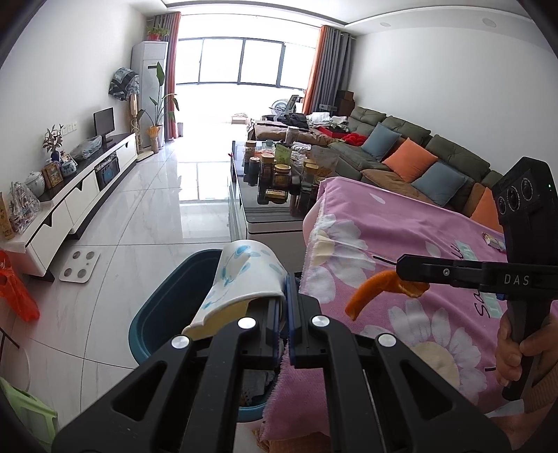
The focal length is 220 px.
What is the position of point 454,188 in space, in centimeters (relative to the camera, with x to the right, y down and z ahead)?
(134.6, -28.5, 126.4)

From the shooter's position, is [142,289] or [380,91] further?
[380,91]

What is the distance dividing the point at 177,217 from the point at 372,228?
4.843 feet

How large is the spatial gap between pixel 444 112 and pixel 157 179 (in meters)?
3.11

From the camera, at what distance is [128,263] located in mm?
1007

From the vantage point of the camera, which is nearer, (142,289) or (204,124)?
(142,289)

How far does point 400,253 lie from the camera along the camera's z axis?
0.904 ft

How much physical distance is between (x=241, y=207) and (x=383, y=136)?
6.106 ft

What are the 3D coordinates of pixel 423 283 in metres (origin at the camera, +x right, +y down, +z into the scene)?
(0.113, 0.047, 0.140)

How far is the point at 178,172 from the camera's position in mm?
2105

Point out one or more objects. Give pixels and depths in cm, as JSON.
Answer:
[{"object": "paper cup", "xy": [244, 279], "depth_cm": 11.4}, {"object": "blue bin", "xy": [164, 307], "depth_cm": 22.8}]

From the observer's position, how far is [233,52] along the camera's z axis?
3.54 m

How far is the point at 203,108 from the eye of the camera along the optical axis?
13.207ft

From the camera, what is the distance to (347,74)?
121.05 inches

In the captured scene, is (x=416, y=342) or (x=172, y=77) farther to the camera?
(x=172, y=77)

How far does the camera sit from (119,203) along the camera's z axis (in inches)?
58.18

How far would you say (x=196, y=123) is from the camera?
380.1 centimetres

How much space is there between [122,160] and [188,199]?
3.443ft
